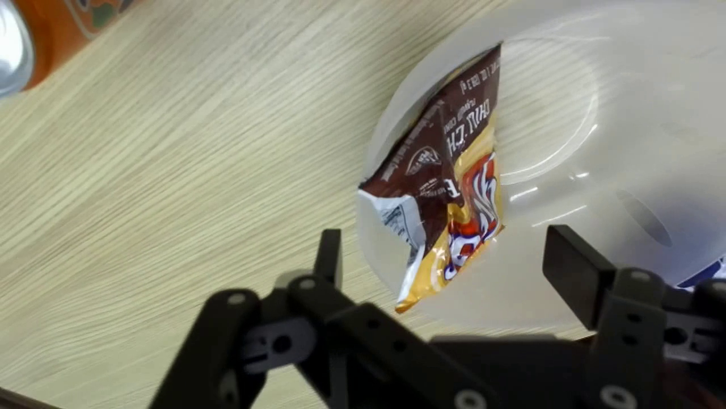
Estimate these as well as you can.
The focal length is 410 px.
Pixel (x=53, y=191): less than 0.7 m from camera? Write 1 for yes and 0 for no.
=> 1
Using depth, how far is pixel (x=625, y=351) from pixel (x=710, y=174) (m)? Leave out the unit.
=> 0.26
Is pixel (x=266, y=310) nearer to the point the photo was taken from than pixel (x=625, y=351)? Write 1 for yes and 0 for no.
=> 0
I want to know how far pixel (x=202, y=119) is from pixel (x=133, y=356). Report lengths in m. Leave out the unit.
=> 0.34
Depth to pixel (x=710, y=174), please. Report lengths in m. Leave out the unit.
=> 0.27
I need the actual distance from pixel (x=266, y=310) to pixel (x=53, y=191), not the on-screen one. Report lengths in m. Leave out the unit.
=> 0.28
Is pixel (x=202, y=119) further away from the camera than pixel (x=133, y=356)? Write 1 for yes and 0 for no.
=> 0
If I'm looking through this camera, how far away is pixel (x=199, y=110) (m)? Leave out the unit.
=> 0.26
